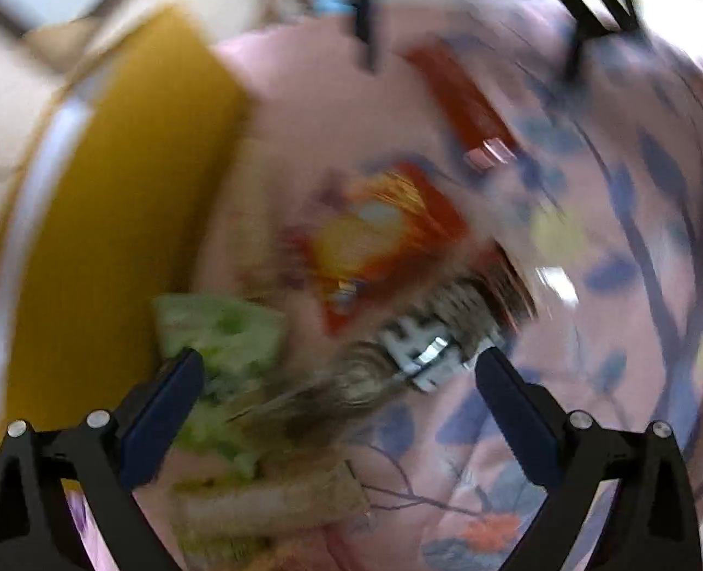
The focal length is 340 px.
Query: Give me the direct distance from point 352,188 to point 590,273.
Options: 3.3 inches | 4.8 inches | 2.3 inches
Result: 4.8 inches
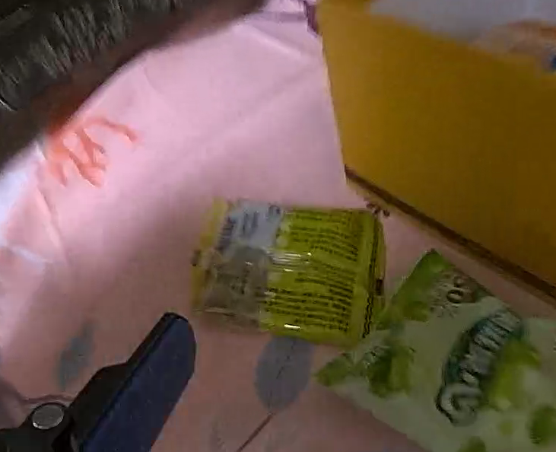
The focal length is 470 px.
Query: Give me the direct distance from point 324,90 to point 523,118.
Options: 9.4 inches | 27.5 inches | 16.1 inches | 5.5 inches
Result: 9.4 inches
